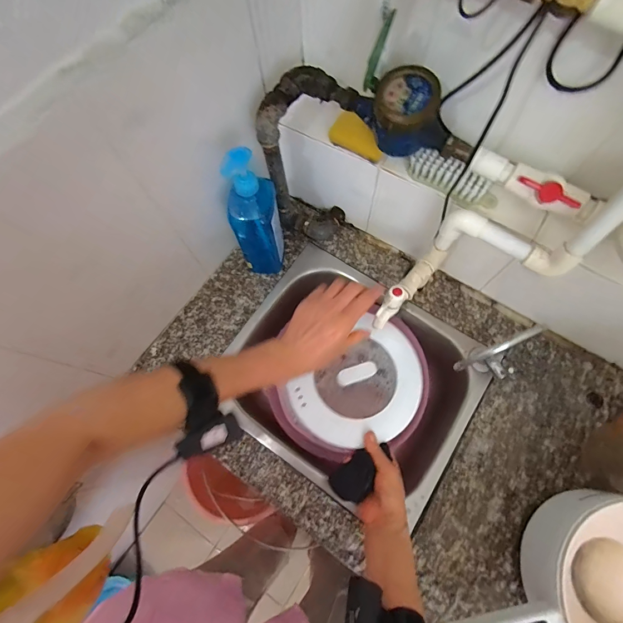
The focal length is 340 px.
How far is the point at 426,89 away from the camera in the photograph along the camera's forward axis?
432 mm

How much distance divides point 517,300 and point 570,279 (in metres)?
0.10

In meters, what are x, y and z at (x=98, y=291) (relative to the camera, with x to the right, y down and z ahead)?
(-0.302, -0.028, 0.488)

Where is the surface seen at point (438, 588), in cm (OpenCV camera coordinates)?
(18.8, 40.8, 50.9)

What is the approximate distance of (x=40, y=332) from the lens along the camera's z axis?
44.3 cm

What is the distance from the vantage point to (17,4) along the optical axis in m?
0.28

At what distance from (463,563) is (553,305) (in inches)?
17.28

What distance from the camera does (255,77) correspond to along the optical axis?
514mm

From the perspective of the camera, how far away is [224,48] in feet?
1.48

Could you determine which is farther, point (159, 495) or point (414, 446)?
point (159, 495)

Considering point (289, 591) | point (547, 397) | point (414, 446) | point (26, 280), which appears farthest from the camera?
point (289, 591)

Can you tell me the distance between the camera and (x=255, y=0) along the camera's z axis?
44.6 cm

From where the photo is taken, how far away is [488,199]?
1.685ft

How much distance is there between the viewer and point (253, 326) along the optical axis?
661 mm

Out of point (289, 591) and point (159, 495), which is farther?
point (159, 495)

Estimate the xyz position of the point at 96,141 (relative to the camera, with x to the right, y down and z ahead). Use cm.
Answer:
(-23.3, -18.5, 37.4)

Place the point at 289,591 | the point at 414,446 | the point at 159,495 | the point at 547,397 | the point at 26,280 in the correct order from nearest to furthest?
the point at 26,280 → the point at 547,397 → the point at 414,446 → the point at 289,591 → the point at 159,495

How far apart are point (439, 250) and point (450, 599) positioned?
0.52 metres

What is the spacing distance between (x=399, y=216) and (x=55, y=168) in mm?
503

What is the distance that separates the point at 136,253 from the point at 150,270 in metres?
0.04

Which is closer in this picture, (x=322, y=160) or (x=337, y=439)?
(x=337, y=439)

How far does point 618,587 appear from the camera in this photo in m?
0.48

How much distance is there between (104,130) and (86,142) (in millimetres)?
25
